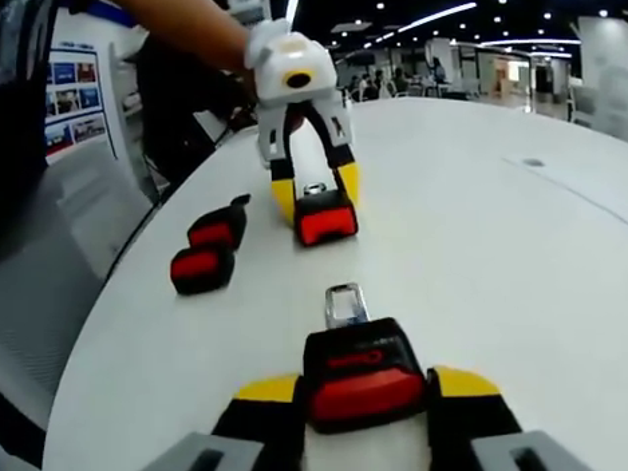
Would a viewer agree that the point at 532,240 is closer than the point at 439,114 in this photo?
Yes

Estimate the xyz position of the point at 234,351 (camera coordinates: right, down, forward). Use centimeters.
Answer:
(-5.1, 7.0, 16.0)

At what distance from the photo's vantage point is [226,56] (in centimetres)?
28.7

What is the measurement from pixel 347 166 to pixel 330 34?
21.506ft

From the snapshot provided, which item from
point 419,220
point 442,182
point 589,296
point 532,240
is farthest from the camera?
point 442,182

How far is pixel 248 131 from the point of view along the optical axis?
1248mm

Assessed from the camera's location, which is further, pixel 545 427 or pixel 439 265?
pixel 439 265

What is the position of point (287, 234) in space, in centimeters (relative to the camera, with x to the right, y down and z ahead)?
(-2.6, -0.1, 27.5)

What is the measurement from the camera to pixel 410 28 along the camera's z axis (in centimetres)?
473.5

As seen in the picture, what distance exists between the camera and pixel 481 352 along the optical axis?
118mm

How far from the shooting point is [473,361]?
115 mm

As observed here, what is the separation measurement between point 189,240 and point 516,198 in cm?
33.4

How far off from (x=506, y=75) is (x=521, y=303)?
6506 mm

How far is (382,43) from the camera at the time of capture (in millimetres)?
5169

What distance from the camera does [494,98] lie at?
4334 millimetres

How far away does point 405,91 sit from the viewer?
16.150ft

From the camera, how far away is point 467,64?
4527 millimetres

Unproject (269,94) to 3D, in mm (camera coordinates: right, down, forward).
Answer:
(-44, -128, 234)

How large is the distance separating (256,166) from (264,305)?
0.421 meters

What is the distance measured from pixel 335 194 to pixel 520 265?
17.0 cm

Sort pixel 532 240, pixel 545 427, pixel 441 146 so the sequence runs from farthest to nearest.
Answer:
pixel 441 146, pixel 532 240, pixel 545 427

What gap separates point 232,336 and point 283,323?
3.6 cm
